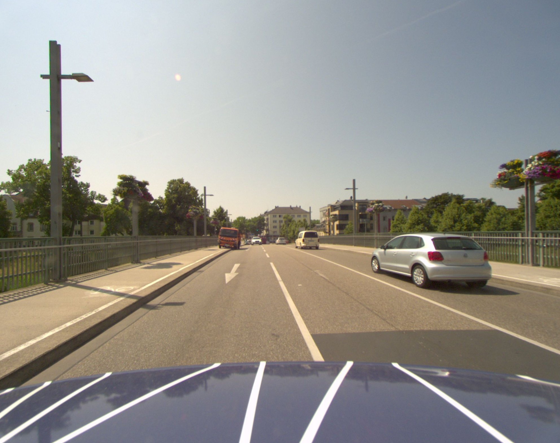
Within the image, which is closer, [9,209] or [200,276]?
[200,276]

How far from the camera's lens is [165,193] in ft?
188

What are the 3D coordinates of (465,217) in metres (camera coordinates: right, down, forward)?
(34.43, -0.62, 50.98)

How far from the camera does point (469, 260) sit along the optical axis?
5885mm

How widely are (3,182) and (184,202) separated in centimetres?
3003

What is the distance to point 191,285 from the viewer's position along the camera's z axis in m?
8.13

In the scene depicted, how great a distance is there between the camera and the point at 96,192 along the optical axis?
4945cm

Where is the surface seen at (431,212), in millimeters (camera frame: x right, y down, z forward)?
(34751, -2022, 62581)

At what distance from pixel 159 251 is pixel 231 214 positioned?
3691 cm

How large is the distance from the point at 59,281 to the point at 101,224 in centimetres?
7448

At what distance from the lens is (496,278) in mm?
5801

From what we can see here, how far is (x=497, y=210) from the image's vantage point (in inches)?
2028

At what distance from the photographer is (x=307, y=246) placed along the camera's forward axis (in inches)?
933

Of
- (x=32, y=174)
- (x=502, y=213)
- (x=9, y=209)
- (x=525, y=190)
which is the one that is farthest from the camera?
(x=9, y=209)

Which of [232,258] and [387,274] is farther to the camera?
[232,258]

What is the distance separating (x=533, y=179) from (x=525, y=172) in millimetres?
744

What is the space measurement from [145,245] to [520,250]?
16.5 meters

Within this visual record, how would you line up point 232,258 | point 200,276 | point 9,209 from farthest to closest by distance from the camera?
point 9,209
point 232,258
point 200,276

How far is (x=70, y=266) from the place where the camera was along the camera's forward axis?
754 cm

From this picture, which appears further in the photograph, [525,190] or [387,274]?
[525,190]

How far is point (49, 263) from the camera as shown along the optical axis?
6.79 metres

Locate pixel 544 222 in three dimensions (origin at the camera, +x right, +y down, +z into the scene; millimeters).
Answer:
(45836, 346, 48284)

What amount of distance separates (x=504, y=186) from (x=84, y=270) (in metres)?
15.8
